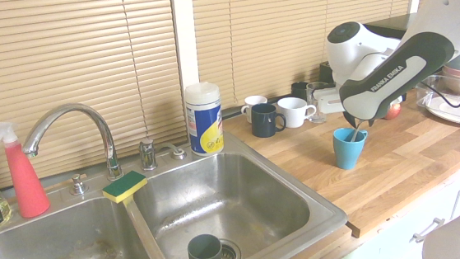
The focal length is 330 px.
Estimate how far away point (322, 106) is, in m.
0.860
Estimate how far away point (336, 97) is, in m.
0.824
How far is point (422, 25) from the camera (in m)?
0.480
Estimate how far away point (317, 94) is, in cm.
84.7
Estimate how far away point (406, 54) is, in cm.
50.4
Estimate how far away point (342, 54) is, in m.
0.686
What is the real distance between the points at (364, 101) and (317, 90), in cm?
21.9
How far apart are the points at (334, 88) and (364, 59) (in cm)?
16.0
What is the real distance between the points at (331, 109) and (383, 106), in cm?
25.8
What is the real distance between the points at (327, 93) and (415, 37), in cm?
34.8
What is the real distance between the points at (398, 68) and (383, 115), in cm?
12.8
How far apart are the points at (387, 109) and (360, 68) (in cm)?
10.0
